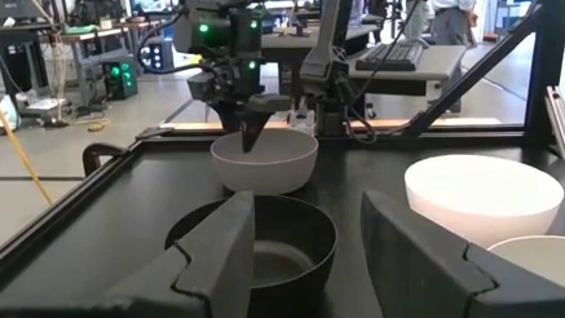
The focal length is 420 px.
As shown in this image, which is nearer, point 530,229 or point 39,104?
point 530,229

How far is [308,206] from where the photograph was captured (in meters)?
0.448

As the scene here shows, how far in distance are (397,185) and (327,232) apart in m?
0.229

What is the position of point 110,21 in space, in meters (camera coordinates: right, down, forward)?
(-2.091, -1.672, 4.930)

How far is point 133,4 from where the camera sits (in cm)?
523.6

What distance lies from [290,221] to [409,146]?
1.231 ft

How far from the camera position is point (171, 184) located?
2.127 feet

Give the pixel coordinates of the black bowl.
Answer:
(268, 252)

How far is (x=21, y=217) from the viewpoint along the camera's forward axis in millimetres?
2517

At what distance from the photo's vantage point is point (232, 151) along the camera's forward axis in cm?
66.4

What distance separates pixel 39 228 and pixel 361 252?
392 millimetres

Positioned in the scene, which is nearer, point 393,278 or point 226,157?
point 393,278

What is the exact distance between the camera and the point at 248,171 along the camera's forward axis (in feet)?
1.823

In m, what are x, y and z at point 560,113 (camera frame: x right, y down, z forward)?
(0.453, -0.075, 0.686)

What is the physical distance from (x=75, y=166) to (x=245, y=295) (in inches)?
141.53

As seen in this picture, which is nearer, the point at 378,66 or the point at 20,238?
the point at 20,238

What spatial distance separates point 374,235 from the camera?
96mm

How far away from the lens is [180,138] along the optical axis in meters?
0.824
